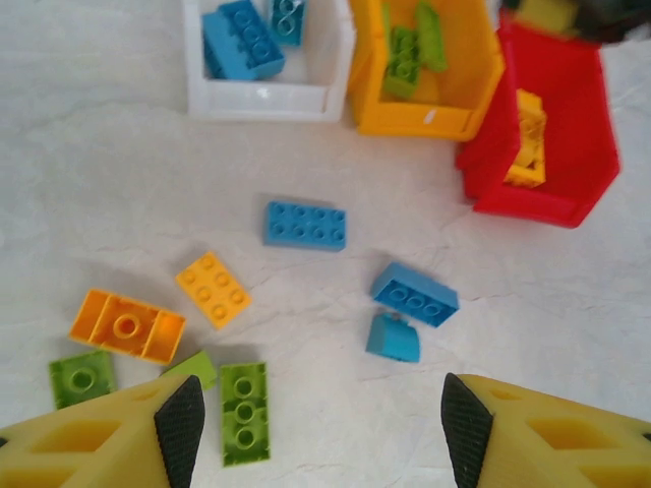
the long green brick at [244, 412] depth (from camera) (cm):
27
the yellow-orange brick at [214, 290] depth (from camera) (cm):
28
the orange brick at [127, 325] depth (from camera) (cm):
24
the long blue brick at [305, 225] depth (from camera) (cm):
31
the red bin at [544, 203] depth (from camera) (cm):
36
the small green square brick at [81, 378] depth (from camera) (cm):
24
